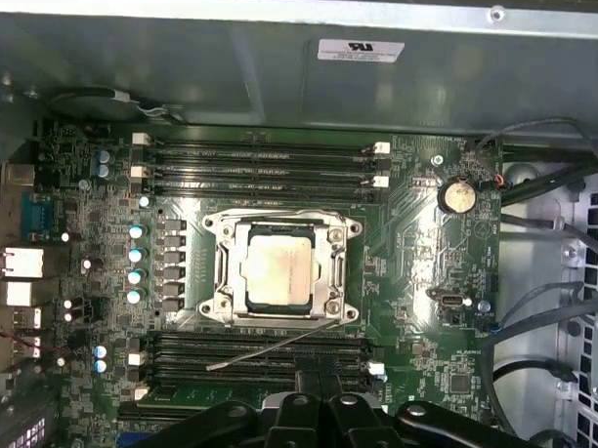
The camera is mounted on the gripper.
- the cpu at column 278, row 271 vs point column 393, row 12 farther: the cpu at column 278, row 271
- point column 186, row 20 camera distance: 4.1 in
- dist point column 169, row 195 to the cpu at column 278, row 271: 3.4 in
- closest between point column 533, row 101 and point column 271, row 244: point column 533, row 101
